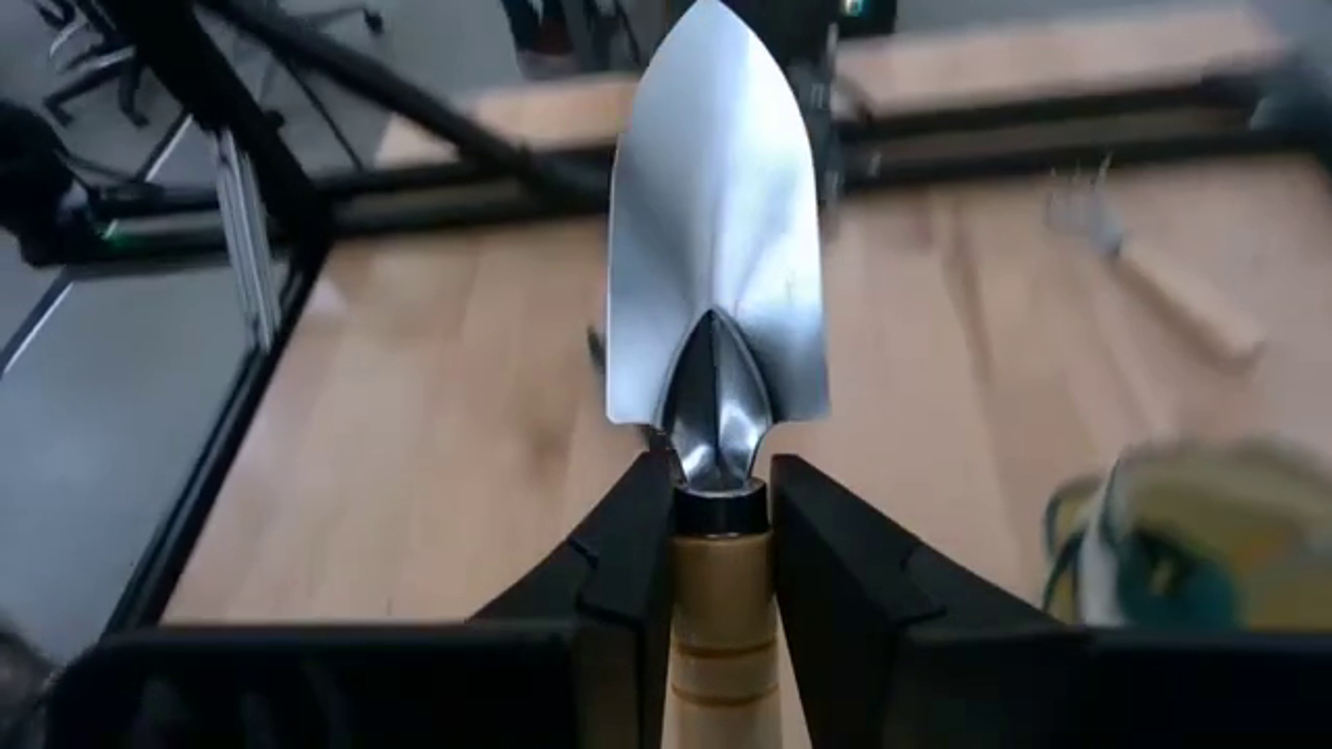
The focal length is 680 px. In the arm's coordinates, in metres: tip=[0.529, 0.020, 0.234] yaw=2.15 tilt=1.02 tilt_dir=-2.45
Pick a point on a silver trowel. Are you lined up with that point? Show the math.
Silver trowel: at (714, 229)
Going straight down, the gripper lands at: (729, 488)
Gap right in the image ≈ 0.003 m
Gap up in the image ≈ 0.028 m
Image right, in the arm's axes = (cos(yaw), sin(yaw)) = (cos(2.15), sin(2.15)) = (-0.547, 0.837)
Image up, in the arm's axes = (-sin(yaw), cos(yaw)) = (-0.837, -0.547)
Move = gap right × image right + gap up × image up = 0.003 × (-0.547, 0.837) + 0.028 × (-0.837, -0.547) = (-0.025, -0.013) m
Goal = tip + move = (0.529, 0.020) + (-0.025, -0.013) = (0.504, 0.007) m
Length of the move = √((-0.025)² + (-0.013)²) = 0.028 m
Lined up (within 0.02 m)? 0.028 ≥ 0.02, so no
